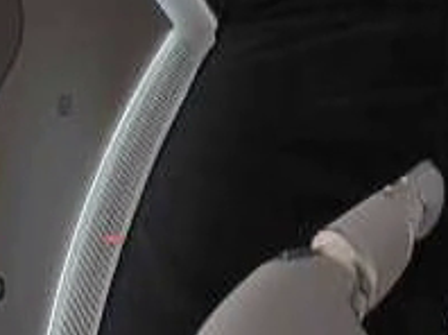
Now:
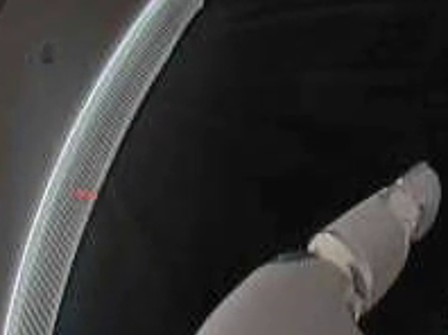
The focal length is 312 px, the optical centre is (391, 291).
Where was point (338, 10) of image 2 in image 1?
[350, 32]
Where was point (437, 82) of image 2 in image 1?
out of view
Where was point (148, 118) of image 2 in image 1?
[168, 159]
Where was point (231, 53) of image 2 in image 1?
[247, 86]
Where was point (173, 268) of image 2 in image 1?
[205, 306]
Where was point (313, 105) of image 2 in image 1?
[335, 130]
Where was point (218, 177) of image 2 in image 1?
[245, 212]
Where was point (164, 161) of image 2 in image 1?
[188, 201]
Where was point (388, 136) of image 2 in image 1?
[414, 154]
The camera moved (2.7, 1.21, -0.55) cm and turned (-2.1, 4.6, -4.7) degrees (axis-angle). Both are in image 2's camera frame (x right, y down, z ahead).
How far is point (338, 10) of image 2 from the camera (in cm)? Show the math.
In image 1: (350, 32)
Lens distortion: too large to triangulate
Depth by eye ≈ 84.7 cm
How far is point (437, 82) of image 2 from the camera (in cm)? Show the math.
In image 1: out of view, so can't triangulate
Depth by eye ≈ 70.8 cm
